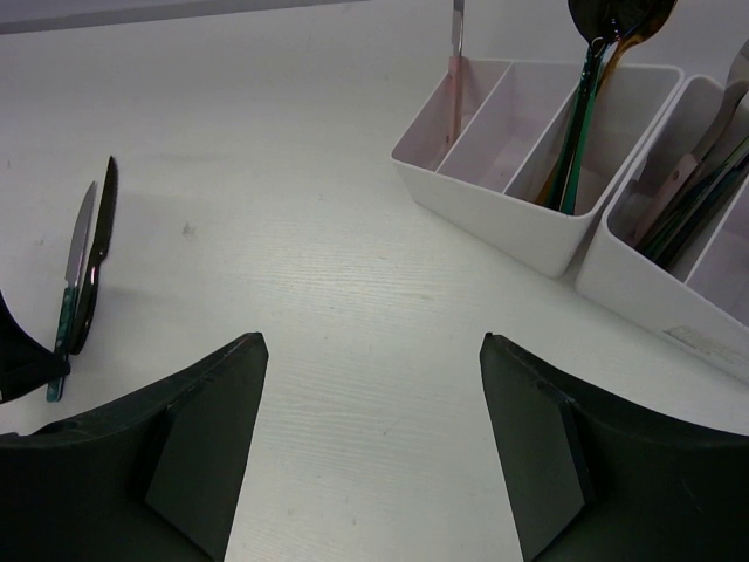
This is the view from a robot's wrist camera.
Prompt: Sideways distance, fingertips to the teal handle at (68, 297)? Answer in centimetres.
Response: Should be 31.0 centimetres left.

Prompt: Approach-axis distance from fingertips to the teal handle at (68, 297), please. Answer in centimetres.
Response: That'd be 20.8 centimetres.

